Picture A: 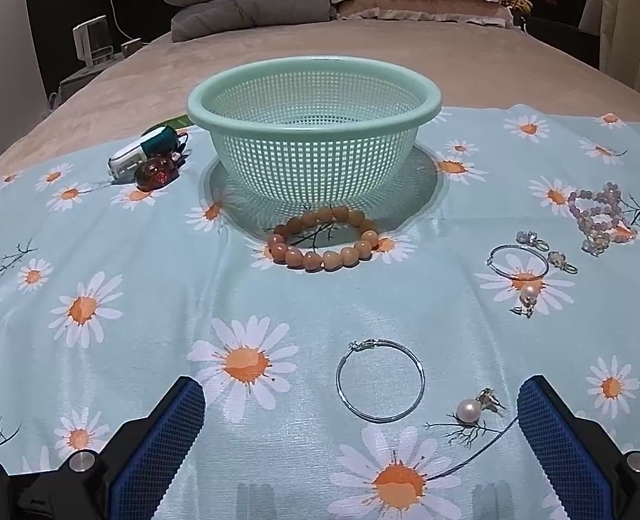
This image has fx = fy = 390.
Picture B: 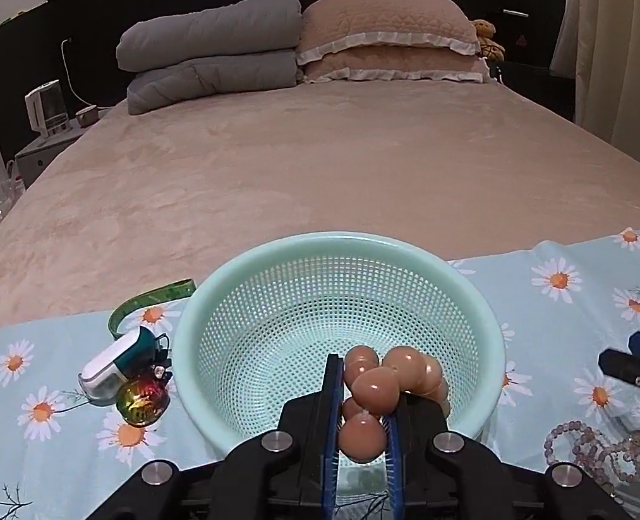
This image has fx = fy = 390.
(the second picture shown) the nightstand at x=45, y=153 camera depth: 124.4cm
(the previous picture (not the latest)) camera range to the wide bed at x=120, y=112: 57.8cm
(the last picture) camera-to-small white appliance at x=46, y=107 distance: 123.3cm
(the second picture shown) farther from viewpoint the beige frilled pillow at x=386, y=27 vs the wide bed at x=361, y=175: the beige frilled pillow
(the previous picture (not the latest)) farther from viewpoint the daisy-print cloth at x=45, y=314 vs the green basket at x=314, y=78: the green basket
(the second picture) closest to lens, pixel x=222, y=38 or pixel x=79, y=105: pixel x=222, y=38
